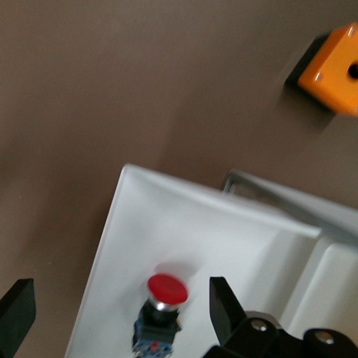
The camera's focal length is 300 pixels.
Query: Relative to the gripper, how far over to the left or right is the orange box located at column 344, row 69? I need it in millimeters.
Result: Centering the tool tip on the orange box located at column 344, row 69 calls for a sideways translation of 248 millimetres right.
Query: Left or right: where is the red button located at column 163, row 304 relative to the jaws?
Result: The red button located at column 163, row 304 lies to the gripper's right.
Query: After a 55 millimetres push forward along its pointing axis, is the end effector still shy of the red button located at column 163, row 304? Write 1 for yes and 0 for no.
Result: 1
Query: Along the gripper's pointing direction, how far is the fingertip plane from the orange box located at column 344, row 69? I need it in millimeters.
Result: Along where the gripper points, the separation between its tips and the orange box located at column 344, row 69 is 196 millimetres.
